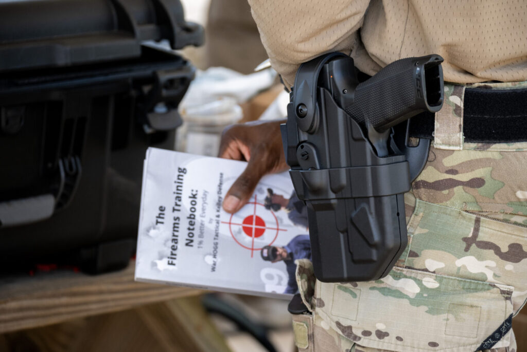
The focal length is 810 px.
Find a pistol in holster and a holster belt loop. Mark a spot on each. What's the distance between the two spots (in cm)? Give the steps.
Pistol in holster: pixel (356, 158), depth ≈ 84.2 cm
Holster belt loop: pixel (450, 119), depth ≈ 84.2 cm
Offset across the image ≈ 10.5 cm
Depth offset = 84.2 − 84.2 = 0.0 cm
Distance = √(offset across the image² + depth offset²) = √(10.5² + 0.0²) = 10.5 cm
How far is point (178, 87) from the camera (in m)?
1.176
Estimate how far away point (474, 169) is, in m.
0.840
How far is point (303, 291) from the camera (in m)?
0.912
